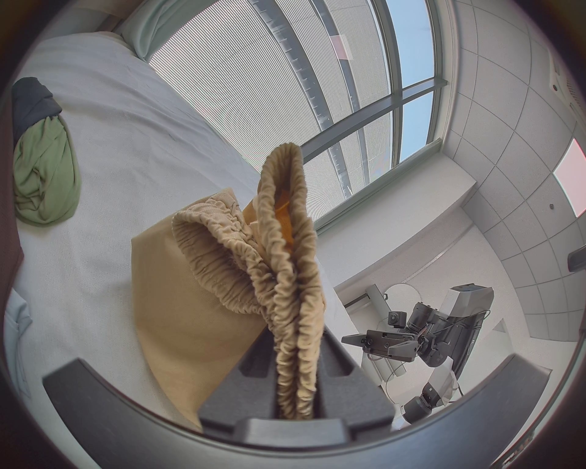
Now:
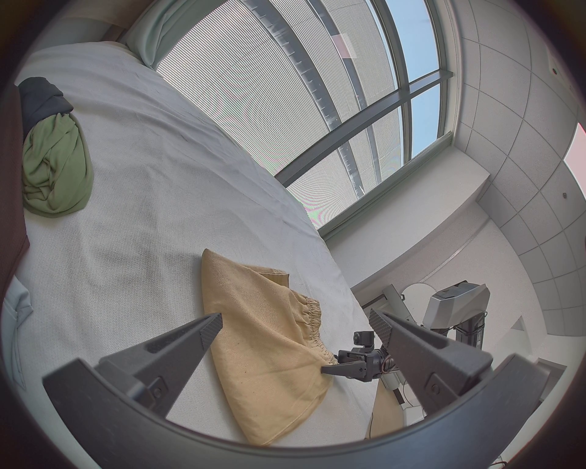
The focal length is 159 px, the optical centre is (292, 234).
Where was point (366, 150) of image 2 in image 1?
[355, 151]
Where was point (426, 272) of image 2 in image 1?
[409, 273]
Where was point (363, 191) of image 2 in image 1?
[350, 191]
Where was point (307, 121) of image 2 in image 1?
[299, 119]
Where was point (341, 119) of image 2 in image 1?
[334, 120]
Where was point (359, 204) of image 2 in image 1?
[346, 204]
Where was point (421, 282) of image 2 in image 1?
[403, 283]
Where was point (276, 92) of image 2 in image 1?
[269, 89]
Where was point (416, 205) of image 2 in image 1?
[402, 208]
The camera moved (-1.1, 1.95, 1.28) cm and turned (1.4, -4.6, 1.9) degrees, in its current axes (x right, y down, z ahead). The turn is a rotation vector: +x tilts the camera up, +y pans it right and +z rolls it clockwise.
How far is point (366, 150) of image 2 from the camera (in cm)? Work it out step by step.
Same point in image 1: (355, 151)
Lens distortion: too large to triangulate
Depth ≈ 148.7 cm
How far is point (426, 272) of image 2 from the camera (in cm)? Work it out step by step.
Same point in image 1: (409, 273)
Lens distortion: too large to triangulate
Depth ≈ 198.4 cm
